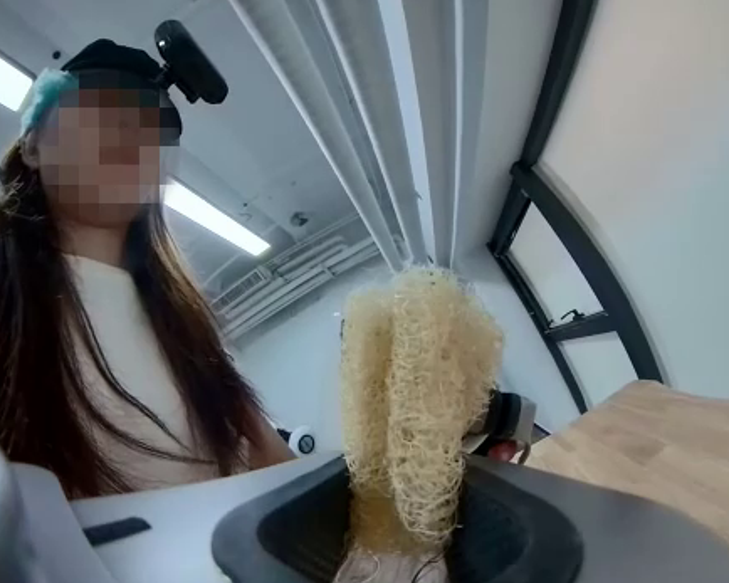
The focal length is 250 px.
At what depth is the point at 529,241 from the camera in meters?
1.387

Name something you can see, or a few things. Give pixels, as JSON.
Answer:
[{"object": "pale yellow loofah scrubber", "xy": [415, 390]}]

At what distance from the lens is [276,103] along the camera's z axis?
1.622m

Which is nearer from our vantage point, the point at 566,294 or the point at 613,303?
the point at 613,303

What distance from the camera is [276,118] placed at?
172.8 centimetres

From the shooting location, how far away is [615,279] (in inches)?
31.63

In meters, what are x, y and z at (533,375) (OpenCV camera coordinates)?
(1.334, 0.647, 1.668)

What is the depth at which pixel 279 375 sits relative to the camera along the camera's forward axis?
116.91 inches

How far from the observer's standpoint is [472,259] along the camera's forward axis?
2028 mm

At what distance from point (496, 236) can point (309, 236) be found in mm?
2102

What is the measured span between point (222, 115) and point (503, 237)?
84.78 inches

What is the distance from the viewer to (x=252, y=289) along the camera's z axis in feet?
9.902

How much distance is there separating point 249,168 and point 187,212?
65.0cm

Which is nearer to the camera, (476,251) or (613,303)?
(613,303)

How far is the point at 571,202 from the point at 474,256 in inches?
42.99

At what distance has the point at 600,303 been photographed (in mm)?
886

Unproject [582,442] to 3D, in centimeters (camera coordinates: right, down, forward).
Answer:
(57.4, 39.2, 45.3)

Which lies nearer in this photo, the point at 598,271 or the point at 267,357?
the point at 598,271
